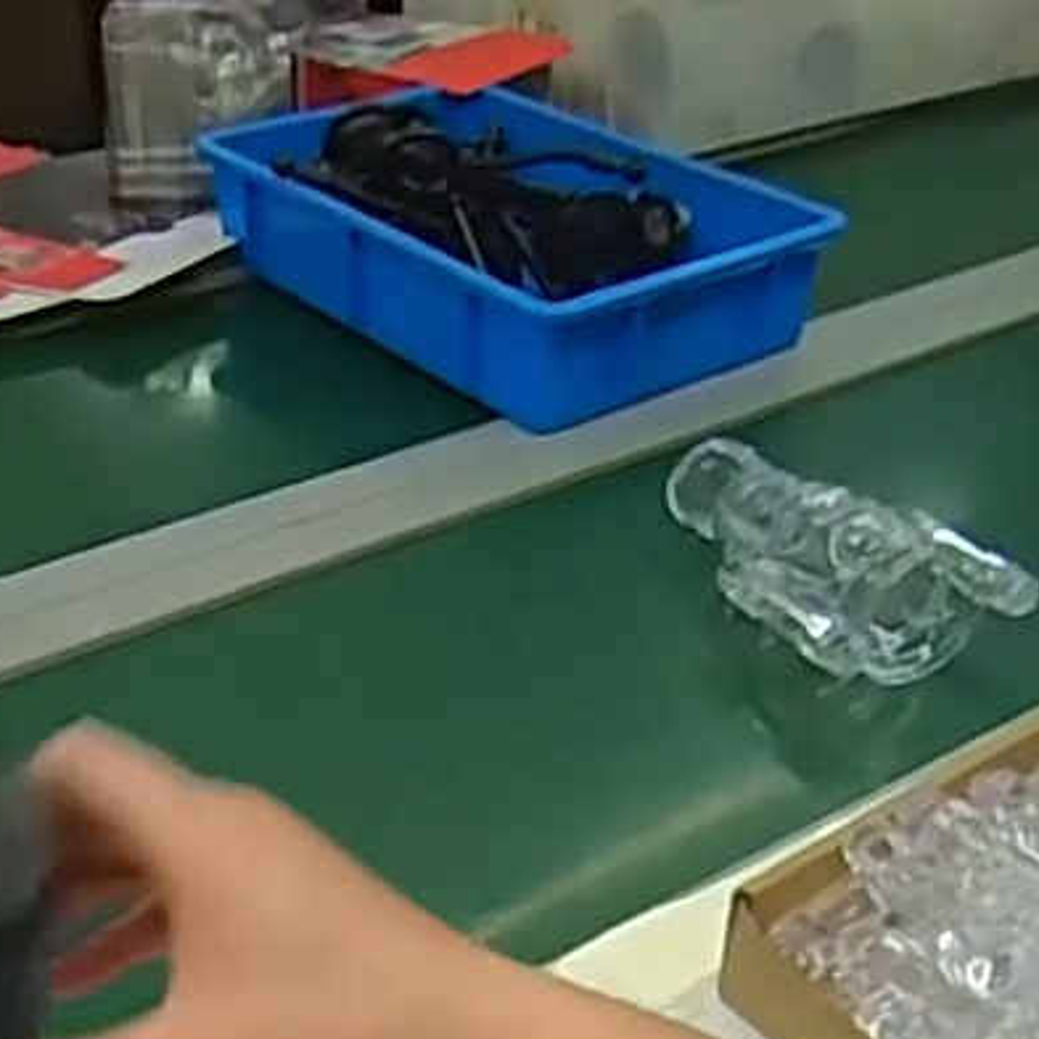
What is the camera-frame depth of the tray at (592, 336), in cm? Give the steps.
Edges: (197, 141), (784, 349)
Actual size across the view: about 45.6 cm
Apparent size = sqrt((784 - 197)^2 + (349 - 141)^2) = 623 px
Focal length: about 1570 px
Depth = focal length * actual size / apparent size = 1570 * 45.6 / 623 = 114.9 cm
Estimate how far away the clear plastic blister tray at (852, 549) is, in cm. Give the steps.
Edges: (693, 446), (1031, 615)
Actual size across the view: about 20.1 cm
Apparent size = sqrt((1031 - 693)^2 + (615 - 446)^2) = 378 px
Depth = focal length * actual size / apparent size = 1570 * 20.1 / 378 = 83.5 cm
